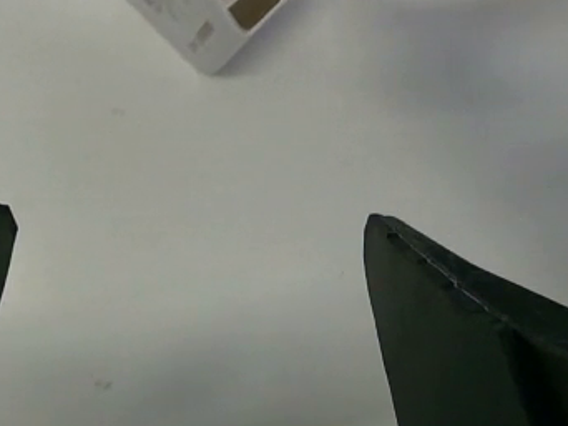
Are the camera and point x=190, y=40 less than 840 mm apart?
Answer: yes
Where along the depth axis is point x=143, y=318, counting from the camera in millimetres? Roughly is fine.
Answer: Estimated at 380 mm.
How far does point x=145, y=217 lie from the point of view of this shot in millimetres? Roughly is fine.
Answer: Maybe 389 mm.
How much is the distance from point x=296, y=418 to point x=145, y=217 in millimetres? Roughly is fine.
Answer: 151 mm
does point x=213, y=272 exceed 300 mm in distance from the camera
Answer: yes
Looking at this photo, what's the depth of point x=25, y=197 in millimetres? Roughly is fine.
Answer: Point x=25, y=197 sits about 363 mm away.
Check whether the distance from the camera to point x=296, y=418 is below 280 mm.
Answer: no
